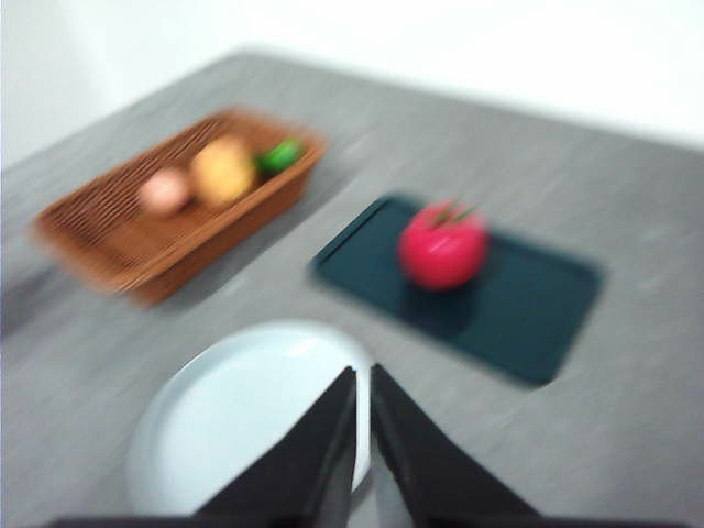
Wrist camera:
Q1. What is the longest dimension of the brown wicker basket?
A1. 30.0 cm

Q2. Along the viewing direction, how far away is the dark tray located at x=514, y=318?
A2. 46.0 cm

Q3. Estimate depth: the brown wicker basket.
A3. 57.3 cm

